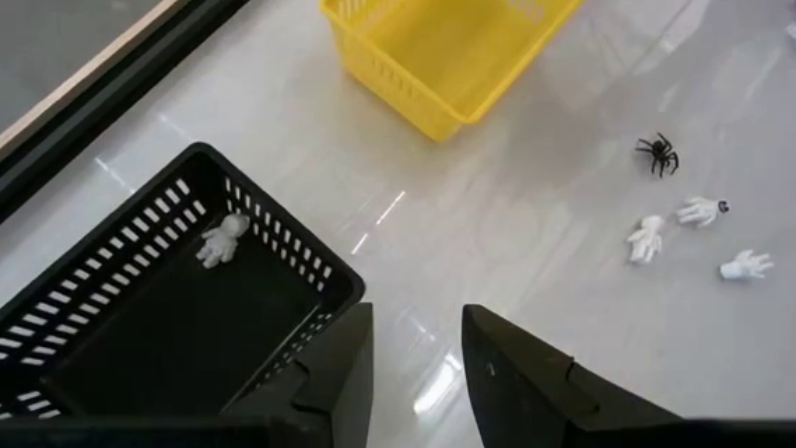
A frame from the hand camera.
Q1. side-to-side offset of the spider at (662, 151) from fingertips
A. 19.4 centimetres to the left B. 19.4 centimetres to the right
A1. B. 19.4 centimetres to the right

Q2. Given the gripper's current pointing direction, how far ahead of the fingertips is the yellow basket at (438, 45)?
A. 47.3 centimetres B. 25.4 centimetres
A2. B. 25.4 centimetres

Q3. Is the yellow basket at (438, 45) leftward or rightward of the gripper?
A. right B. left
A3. A. right

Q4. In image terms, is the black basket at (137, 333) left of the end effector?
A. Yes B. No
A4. A. Yes

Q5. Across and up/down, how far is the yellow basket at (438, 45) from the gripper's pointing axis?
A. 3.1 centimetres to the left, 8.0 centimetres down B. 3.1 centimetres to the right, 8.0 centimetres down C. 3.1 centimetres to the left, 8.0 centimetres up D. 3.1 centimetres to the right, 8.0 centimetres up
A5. D. 3.1 centimetres to the right, 8.0 centimetres up

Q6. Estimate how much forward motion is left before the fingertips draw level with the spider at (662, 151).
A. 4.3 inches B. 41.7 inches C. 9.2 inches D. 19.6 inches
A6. C. 9.2 inches

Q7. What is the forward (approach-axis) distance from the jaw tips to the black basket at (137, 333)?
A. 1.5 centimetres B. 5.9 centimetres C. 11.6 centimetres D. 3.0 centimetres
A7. C. 11.6 centimetres

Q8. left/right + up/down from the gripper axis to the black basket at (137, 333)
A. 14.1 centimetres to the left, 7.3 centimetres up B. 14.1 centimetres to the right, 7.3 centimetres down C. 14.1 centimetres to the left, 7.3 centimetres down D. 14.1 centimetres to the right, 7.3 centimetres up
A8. C. 14.1 centimetres to the left, 7.3 centimetres down

